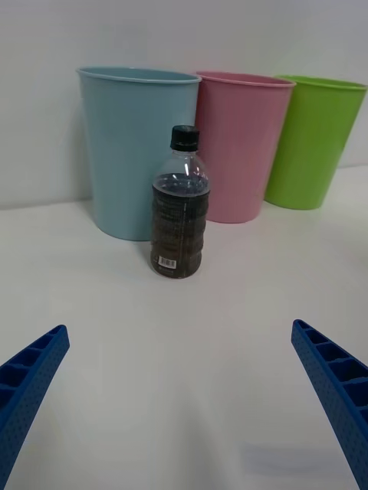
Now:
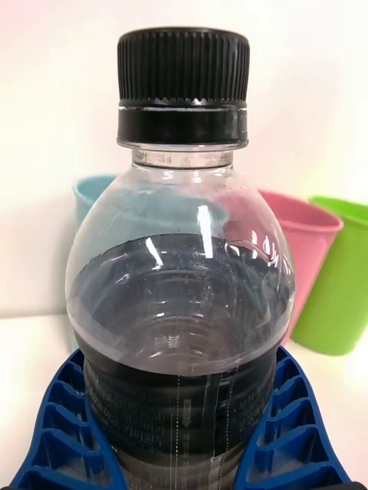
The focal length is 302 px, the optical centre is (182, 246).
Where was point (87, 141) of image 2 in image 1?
[79, 36]
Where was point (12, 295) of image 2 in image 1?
[40, 184]
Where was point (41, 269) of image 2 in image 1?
[60, 160]
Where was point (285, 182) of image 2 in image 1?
[254, 64]
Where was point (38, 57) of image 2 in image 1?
out of view
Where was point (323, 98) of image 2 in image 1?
out of view
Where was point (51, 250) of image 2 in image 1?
[65, 142]
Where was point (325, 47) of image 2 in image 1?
out of view
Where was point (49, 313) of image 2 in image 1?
[71, 199]
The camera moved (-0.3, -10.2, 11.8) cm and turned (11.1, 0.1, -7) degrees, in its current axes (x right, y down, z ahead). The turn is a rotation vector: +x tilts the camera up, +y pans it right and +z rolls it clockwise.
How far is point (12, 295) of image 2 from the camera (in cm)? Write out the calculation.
Match in image 1: (40, 184)
Lens distortion: small
With the camera's turn undone = (40, 184) rotated by (-11.1, -0.1, 7) degrees = (48, 227)
Parallax in y = 227 - 295 = -68 px
Pixels from centre = 227 - 246 = -19 px
Depth = (focal length * move down - pixels from centre * move ahead) / parallax = (302 * (-10.2) - (-19) * 11.8) / (-68) = (-3080.4 - (-224.2)) / (-68) = -2856.2 / (-68) = 42.0 cm
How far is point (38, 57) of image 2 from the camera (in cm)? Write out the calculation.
Match in image 1: out of view, so can't triangulate
Estimated depth ~ 31.0 cm
